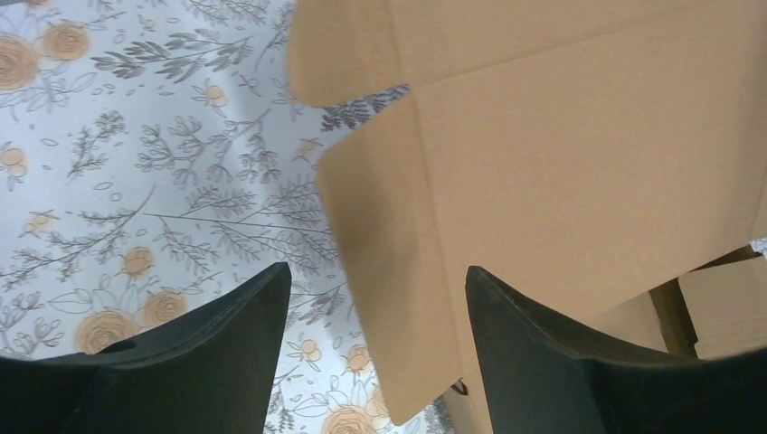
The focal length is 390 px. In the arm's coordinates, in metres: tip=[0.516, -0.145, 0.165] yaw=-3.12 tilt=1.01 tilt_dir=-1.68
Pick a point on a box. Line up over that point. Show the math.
Box: at (557, 167)
Going straight down, the gripper lands at: (369, 269)
Error right in the picture ~ 0.102 m
Error up in the picture ~ 0.054 m
Picture right, in the arm's axes = (cos(yaw), sin(yaw)) = (cos(-3.12), sin(-3.12)) = (-1.000, -0.022)
Picture up, in the arm's axes = (-sin(yaw), cos(yaw)) = (0.022, -1.000)
Move = error right * picture right + error up * picture up = 0.102 * (-1.000, -0.022) + 0.054 * (0.022, -1.000) = (-0.101, -0.056) m
New position = tip + move = (0.516, -0.145) + (-0.101, -0.056) = (0.415, -0.201) m
Length of the move = sqrt((-0.101)**2 + (-0.056)**2) = 0.115 m
Lined up already (within 0.02 m)? 0.115 >= 0.02, so no
